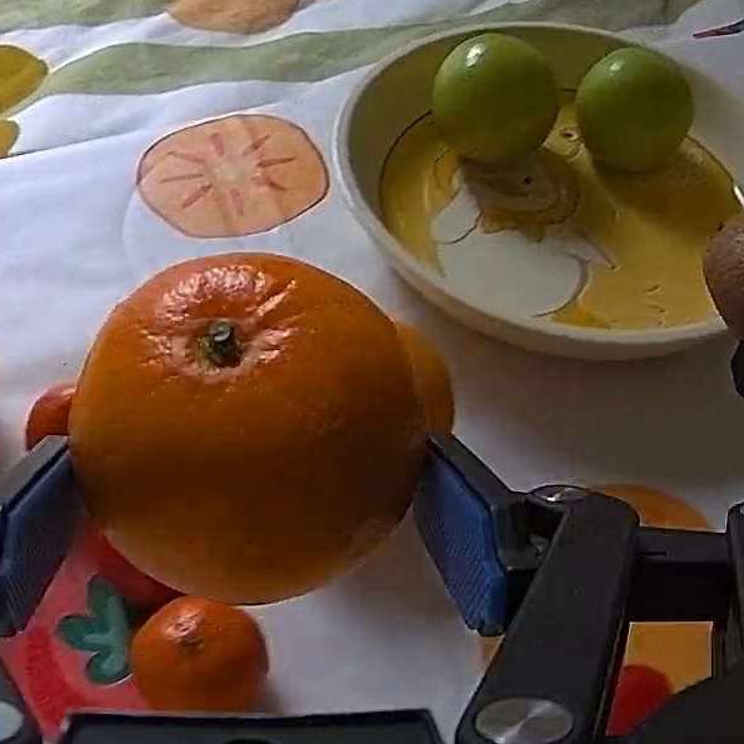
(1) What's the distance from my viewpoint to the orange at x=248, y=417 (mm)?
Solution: Approximately 122 millimeters.
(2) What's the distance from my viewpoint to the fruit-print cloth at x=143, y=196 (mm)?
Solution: Approximately 399 millimeters.
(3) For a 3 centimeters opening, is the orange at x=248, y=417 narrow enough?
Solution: No
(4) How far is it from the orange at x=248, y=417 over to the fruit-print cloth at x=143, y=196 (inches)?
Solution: 11.2 inches or so.
